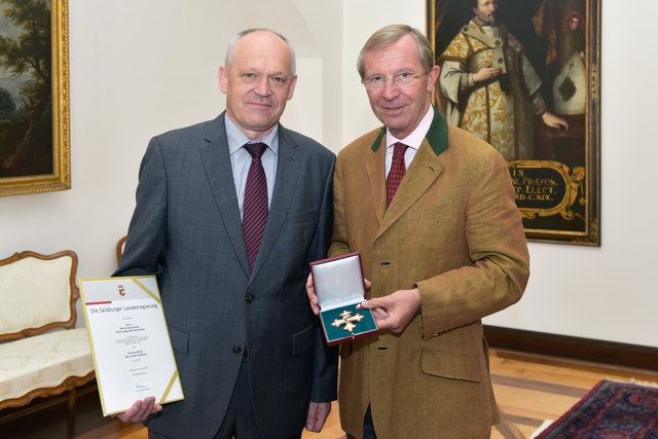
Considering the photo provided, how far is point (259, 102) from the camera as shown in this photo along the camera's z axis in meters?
2.09

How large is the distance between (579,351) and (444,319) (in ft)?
13.6

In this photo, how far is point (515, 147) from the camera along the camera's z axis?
564 centimetres

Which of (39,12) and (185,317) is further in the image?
(39,12)

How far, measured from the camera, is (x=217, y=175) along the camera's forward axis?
2051 mm

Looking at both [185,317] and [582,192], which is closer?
[185,317]

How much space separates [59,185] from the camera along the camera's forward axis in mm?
4289

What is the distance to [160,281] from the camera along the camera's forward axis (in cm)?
212

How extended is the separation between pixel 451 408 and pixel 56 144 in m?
3.34

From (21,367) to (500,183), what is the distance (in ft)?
9.77

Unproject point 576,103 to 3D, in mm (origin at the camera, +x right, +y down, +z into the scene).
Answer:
(2058, -967, 5371)

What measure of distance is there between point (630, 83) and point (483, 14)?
136 centimetres

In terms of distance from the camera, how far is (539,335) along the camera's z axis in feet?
18.6

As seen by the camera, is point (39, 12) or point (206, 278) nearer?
point (206, 278)

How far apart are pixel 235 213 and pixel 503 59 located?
167 inches

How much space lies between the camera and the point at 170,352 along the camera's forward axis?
198 centimetres

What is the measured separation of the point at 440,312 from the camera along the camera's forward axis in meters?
1.88

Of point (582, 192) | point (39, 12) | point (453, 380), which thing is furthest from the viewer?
point (582, 192)

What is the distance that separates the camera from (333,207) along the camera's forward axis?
2295 mm

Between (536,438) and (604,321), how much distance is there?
178 cm

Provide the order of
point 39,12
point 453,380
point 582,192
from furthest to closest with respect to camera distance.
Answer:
point 582,192
point 39,12
point 453,380

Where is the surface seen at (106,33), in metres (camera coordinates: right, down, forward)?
(-1.58, -1.32, 4.59)

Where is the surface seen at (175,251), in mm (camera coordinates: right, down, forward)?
(-490, 102, 2057)
